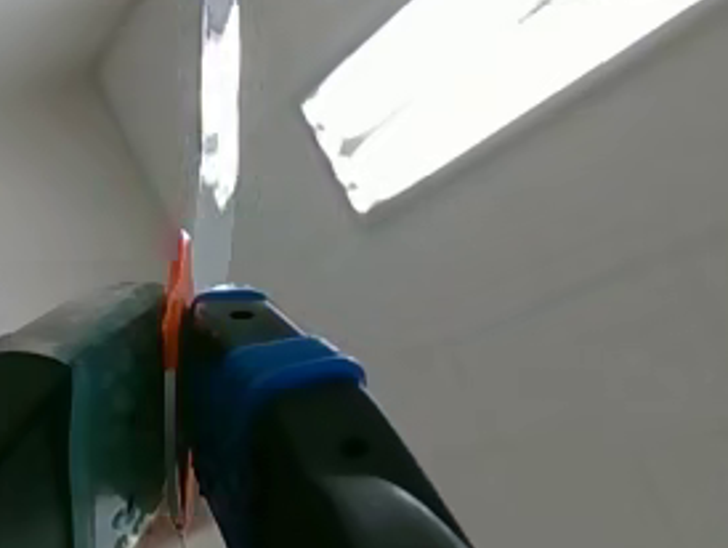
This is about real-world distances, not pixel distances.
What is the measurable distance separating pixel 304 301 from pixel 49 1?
33.18 inches

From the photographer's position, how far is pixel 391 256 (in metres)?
1.976

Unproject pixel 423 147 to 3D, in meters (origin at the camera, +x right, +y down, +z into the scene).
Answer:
(0.099, -0.215, 1.801)

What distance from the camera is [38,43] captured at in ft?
7.739

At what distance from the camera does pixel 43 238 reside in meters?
2.488

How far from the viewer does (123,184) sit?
261.5 cm

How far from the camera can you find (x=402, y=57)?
1.761 metres

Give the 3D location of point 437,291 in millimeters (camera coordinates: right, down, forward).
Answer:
(128, 32, 1905)

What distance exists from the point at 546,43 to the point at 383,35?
13.78 inches

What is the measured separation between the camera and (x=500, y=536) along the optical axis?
200.4cm

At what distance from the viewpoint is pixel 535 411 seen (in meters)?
1.815

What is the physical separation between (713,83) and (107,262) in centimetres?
162.4

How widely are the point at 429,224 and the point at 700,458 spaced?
1.964 ft

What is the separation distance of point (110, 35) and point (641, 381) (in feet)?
5.152

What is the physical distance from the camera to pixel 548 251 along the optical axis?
1.667 meters

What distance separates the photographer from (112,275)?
255.1 centimetres

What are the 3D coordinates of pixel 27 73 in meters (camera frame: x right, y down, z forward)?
(-0.816, -0.487, 2.473)
